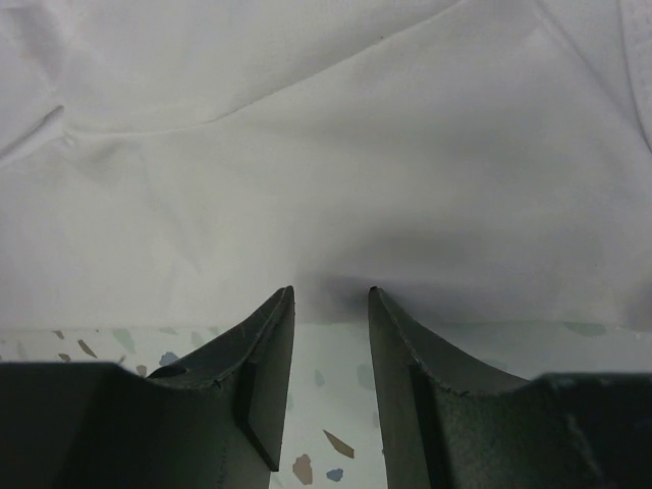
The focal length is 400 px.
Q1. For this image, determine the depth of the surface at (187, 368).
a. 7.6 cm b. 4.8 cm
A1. a.

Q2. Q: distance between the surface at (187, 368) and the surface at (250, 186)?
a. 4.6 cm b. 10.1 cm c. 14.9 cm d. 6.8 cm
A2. b.

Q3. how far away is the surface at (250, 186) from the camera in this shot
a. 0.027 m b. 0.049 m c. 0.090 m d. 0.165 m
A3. d.

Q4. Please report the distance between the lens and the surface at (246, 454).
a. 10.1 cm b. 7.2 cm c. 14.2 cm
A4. b.

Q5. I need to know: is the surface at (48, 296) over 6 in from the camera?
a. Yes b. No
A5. a.

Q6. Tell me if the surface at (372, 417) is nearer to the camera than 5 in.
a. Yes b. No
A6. b.

